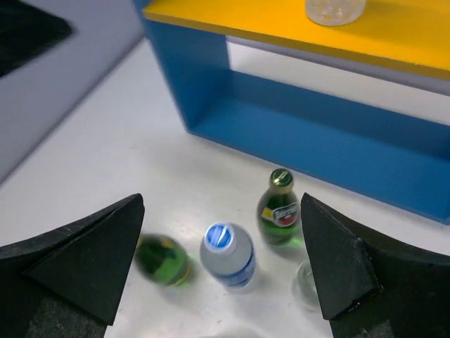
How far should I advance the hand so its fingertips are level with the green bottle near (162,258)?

5.6 centimetres

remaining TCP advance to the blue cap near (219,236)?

4.0 centimetres

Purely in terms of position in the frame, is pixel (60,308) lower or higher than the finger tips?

lower

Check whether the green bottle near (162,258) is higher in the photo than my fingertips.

no

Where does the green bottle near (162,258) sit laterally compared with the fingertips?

8.4 centimetres left

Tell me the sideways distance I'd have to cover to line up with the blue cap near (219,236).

0.6 centimetres left

